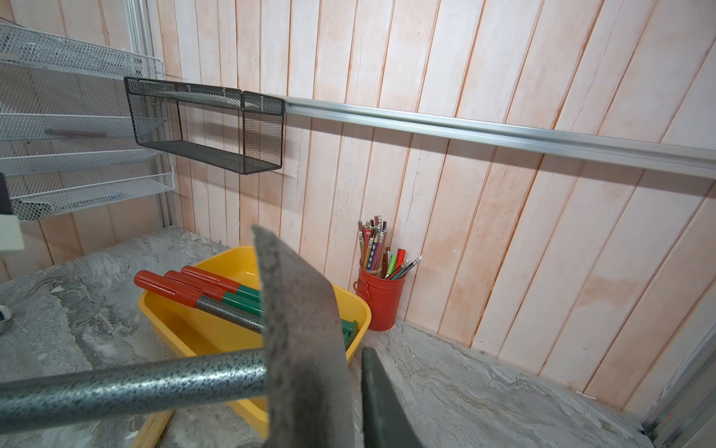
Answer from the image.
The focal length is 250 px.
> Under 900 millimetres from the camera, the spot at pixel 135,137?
Yes.
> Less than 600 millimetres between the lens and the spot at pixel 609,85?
Yes.
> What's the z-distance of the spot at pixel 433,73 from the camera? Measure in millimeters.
~422 millimetres.
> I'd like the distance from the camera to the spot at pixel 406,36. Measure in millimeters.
~426 millimetres.
